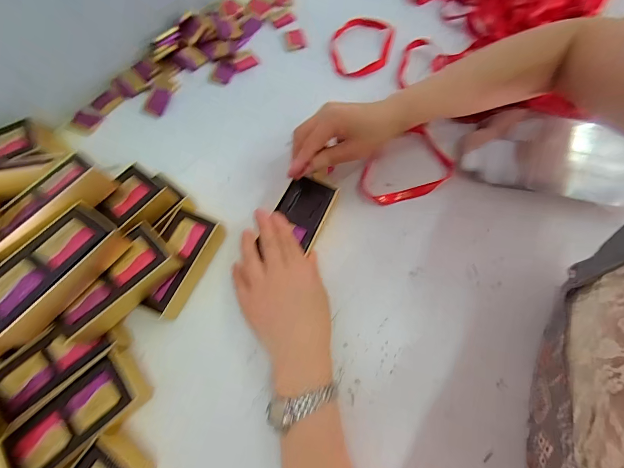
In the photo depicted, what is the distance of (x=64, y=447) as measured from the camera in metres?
0.264

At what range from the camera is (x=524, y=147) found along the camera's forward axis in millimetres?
354

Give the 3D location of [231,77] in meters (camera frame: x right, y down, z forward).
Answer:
(-0.123, -0.239, 0.465)

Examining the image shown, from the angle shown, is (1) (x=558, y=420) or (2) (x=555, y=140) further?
(2) (x=555, y=140)

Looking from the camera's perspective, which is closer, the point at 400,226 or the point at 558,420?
the point at 558,420

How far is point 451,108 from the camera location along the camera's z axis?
34.5cm

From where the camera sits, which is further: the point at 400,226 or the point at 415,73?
the point at 415,73

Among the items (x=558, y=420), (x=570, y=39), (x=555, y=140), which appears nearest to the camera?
(x=558, y=420)

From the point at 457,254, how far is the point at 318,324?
0.593ft

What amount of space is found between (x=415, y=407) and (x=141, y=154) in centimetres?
45.0

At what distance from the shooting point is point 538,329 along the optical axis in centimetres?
30.6

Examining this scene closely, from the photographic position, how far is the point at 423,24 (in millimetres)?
488

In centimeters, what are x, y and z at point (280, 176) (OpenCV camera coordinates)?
(-4.1, -7.3, 38.7)

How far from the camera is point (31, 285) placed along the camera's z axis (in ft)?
0.821

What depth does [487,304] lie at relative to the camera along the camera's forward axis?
325mm

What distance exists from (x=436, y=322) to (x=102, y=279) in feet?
1.095

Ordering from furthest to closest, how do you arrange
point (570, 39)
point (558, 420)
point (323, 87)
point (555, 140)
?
1. point (323, 87)
2. point (555, 140)
3. point (570, 39)
4. point (558, 420)

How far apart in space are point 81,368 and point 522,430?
417mm

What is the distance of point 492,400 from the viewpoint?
0.957 ft

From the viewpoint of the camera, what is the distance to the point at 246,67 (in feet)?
1.541

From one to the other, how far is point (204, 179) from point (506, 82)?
1.214ft

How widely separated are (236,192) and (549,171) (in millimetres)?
368

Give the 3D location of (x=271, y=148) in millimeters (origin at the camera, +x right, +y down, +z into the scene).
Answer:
(-56, -118, 419)
